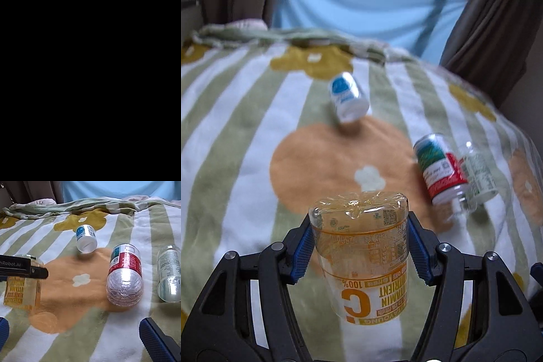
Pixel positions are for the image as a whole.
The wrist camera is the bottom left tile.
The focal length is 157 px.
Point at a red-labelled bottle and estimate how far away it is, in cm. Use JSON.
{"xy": [124, 274], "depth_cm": 24.6}
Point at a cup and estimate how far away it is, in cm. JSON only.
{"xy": [21, 289], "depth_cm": 21.6}
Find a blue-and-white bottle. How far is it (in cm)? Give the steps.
Pixel: (85, 239)
Endpoints: (76, 241), (96, 237)
Apparent size = √((96 - 76)² + (241 - 237)²) = 20 px
Actual size ≈ 5.8 cm
Distance = focal length · actual size / apparent size = 157 · 5.8 / 20 = 45.5 cm
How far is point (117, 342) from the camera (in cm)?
20.5
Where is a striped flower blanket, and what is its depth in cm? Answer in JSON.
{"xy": [98, 355], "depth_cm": 19.4}
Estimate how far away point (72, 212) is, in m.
0.792
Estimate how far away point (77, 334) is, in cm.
23.9
